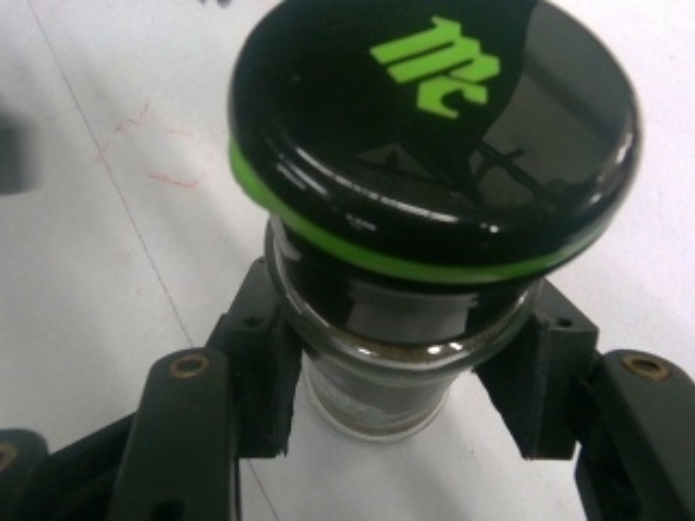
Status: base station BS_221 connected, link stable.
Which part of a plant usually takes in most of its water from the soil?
The roots usually take in most of a plant's water.
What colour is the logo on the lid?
The logo is bright green.
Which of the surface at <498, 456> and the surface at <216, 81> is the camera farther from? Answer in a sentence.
Out of the surface at <498, 456> and the surface at <216, 81>, the one further from the camera is the surface at <216, 81>.
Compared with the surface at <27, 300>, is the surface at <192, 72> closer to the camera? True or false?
false
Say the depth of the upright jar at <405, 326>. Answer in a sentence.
The upright jar at <405, 326> is at a depth of 5.0 cm.
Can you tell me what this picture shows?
A gripper's dark jaws are holding a clear container with a glossy lid over a pale surface.
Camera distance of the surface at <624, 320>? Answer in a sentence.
The scene depth at the surface at <624, 320> is 14.8 cm.
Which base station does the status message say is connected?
The connected base station is BS_221.
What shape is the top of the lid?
The top of the lid is round.
